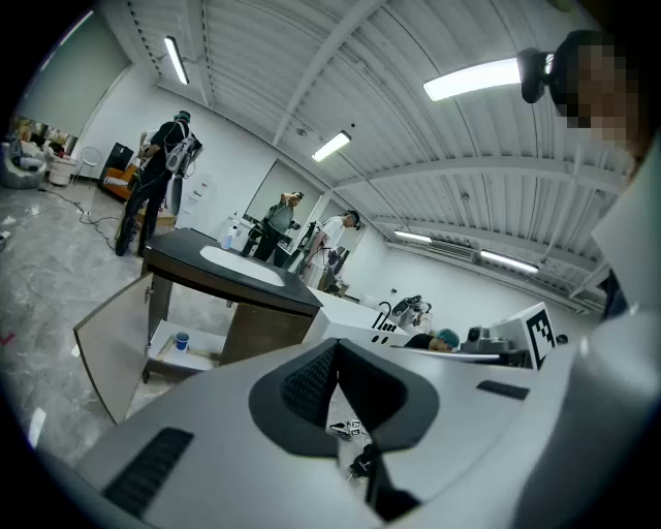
- the point at (206,316) depth: 113 centimeters
- camera range to the point at (227,187): 297 centimeters
- farthest of the point at (396,153) and the point at (254,200): The point at (254,200)
- relative depth the point at (206,335) wrt the point at (255,280): 10 centimeters
- the point at (269,303) depth value: 62 centimeters
